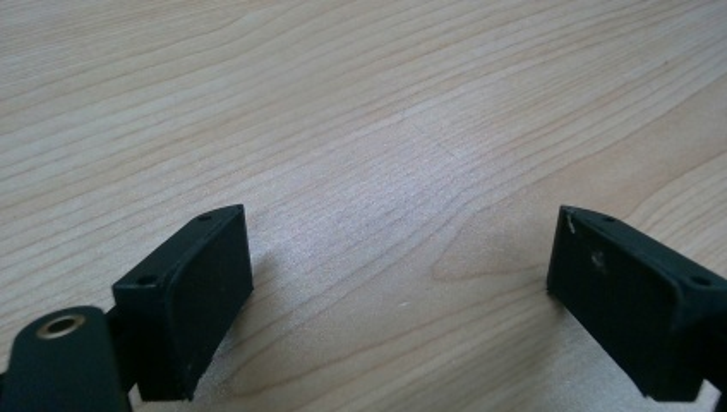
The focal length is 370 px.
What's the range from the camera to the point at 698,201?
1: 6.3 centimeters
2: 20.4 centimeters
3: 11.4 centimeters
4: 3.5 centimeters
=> 3
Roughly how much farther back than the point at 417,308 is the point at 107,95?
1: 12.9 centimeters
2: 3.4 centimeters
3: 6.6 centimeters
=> 2
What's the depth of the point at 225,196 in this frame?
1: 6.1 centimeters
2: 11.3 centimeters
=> 2
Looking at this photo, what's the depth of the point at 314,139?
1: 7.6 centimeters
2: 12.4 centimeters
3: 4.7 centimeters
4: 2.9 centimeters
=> 2
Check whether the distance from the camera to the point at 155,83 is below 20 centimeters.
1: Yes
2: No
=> 1
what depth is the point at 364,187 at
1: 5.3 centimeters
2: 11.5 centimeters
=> 2
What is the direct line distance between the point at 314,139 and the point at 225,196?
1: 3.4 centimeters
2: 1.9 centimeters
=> 1
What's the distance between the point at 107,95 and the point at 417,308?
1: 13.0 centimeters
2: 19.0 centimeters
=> 1
